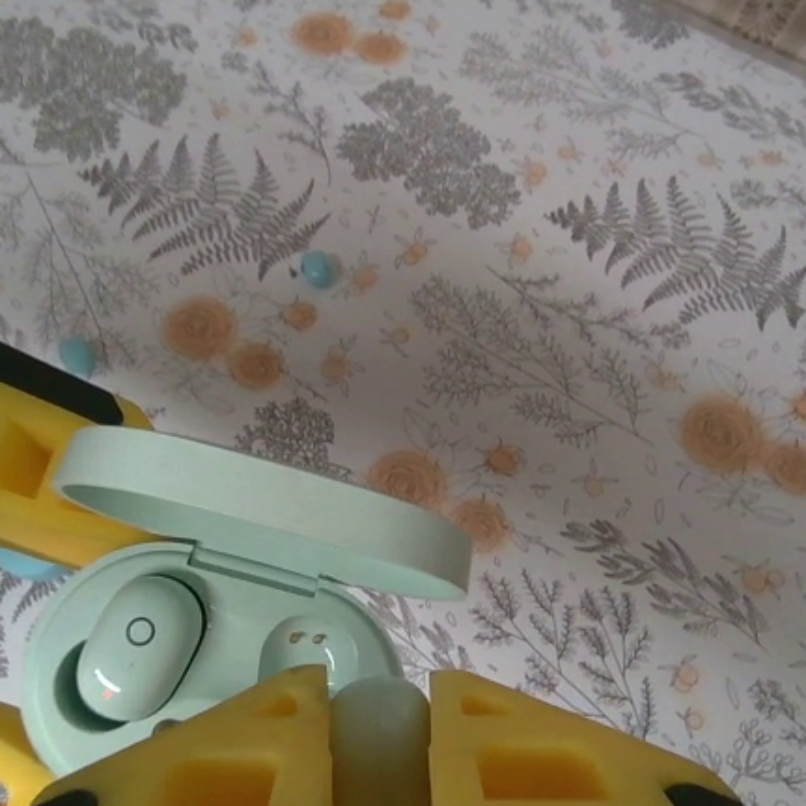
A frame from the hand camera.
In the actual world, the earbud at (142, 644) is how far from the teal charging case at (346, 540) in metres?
0.04
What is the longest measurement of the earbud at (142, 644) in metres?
0.02
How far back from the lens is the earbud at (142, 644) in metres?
0.10
